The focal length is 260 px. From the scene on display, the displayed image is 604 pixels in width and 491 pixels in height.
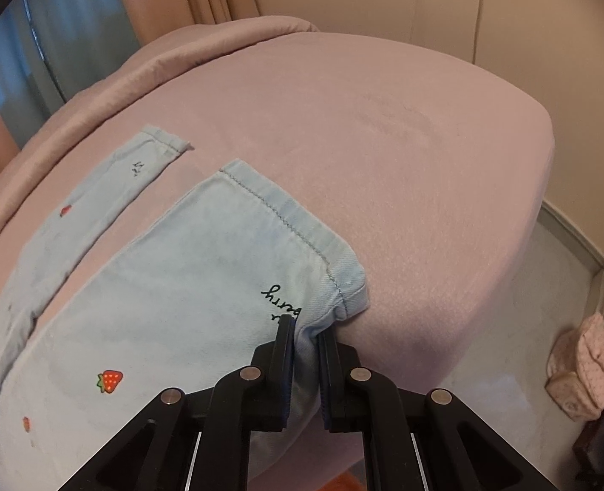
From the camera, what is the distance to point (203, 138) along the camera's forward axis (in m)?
0.225

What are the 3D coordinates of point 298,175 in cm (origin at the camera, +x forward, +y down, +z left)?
(16.7, -4.6, 0.3)

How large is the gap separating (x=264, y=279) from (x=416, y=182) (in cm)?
10.9

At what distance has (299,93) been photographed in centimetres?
24.9

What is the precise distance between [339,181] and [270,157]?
0.059 m

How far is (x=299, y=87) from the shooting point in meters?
0.260

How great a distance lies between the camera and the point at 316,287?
11.0cm

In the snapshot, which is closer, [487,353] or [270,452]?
[270,452]

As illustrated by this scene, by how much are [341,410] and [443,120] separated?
0.234 meters

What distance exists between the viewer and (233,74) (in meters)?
0.355

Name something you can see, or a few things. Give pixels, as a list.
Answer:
- pink bag (587, 370)

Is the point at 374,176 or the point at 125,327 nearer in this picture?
the point at 125,327

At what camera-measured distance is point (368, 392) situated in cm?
6.6

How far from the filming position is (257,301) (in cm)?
11.4

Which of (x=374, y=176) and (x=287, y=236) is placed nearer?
(x=287, y=236)

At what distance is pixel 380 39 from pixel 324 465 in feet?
1.978

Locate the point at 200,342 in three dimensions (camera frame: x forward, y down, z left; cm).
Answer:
(10.6, 4.3, 4.6)

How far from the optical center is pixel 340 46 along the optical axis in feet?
1.201
